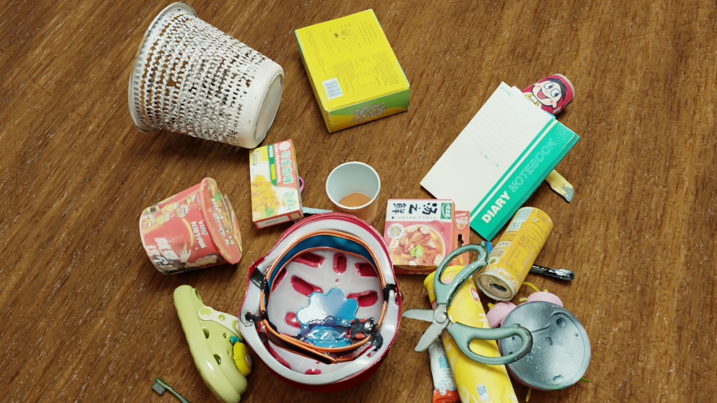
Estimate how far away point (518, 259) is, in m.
0.716
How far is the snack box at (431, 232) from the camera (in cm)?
78.7
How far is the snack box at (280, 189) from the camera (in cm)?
85.1
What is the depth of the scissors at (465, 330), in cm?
66.4
